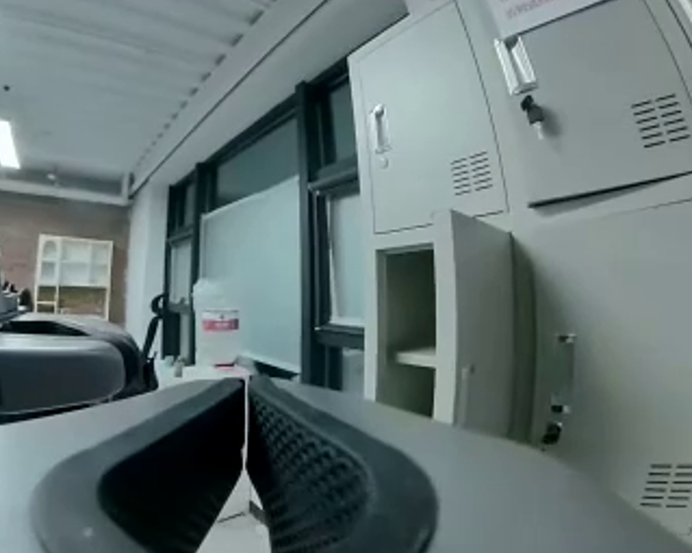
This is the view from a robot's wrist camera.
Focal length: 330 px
Query: distance from the surface at (x=196, y=265) to the door seen at (x=484, y=315)?
1) 3.00 m
2) 0.29 m
3) 1.38 m
4) 0.64 m
Result: 1
Query: Straight-line distance, the surface at (x=63, y=213) to the surface at (x=202, y=309)?
1) 6.99 m
2) 3.37 m
Result: 2
Query: Pick the nearer of the surface at (x=202, y=309) and the surface at (x=20, y=374).
1) the surface at (x=20, y=374)
2) the surface at (x=202, y=309)
Result: 1
Query: What depth would a depth sensor at the camera report for the surface at (x=94, y=220)?
1) 1.97 m
2) 1.12 m
3) 3.45 m
4) 0.64 m
Result: 3
Query: Tell me the distance from the camera to the door seen at (x=484, y=315).
1) 0.37 m
2) 0.18 m
3) 0.26 m
4) 0.53 m
Result: 1
Query: How far away does the surface at (x=196, y=265) sit from the point where this was shot?
1) 2.92 m
2) 1.70 m
Result: 1
Query: How far from the camera would you say the surface at (x=63, y=213) is?
1) 3.14 m
2) 0.93 m
3) 0.51 m
4) 1.71 m
Result: 1
